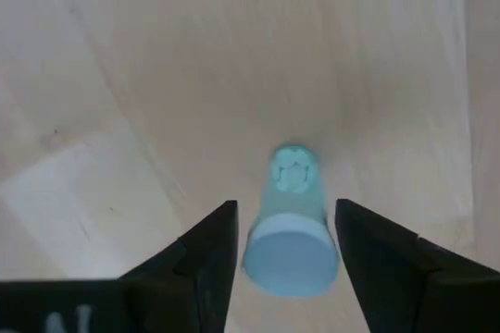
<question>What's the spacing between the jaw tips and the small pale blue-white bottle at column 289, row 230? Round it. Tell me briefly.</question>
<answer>3 centimeters, roughly.</answer>
